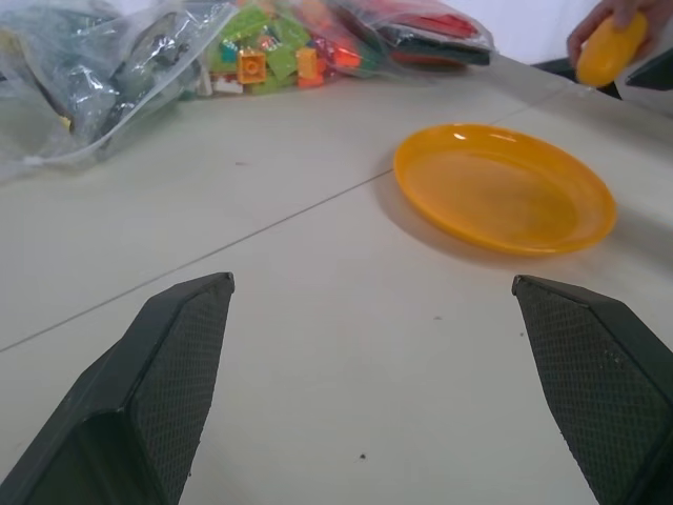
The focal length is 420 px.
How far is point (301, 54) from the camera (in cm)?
50.7
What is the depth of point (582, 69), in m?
0.52
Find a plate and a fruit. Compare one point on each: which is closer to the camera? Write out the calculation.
Plate: pixel (504, 189), depth ≈ 39.0 cm
Fruit: pixel (609, 47), depth ≈ 49.8 cm
Compare the depths: 39.0 < 49.8
Closer: plate
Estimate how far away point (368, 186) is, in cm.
38.2
